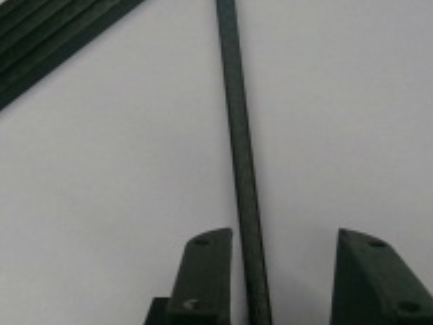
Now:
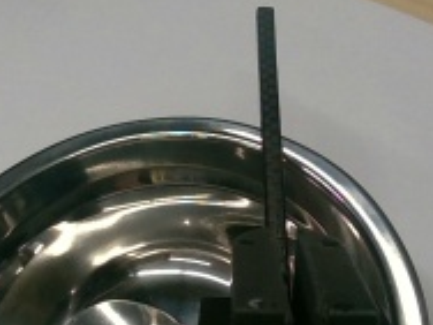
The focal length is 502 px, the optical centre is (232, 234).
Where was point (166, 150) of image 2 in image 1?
out of view
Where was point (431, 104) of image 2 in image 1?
out of view
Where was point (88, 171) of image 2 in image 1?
out of view
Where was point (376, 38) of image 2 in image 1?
out of view
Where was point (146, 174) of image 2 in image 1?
out of view
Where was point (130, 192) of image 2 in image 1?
out of view
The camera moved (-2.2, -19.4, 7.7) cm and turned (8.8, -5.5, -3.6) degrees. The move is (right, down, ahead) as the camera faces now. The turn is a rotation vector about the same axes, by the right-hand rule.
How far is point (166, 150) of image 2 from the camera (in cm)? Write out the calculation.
Match in image 1: out of view, so can't triangulate
Depth by eye ≈ 16.0 cm
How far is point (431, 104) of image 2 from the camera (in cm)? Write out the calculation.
Match in image 1: out of view, so can't triangulate
Depth by eye ≈ 22.8 cm
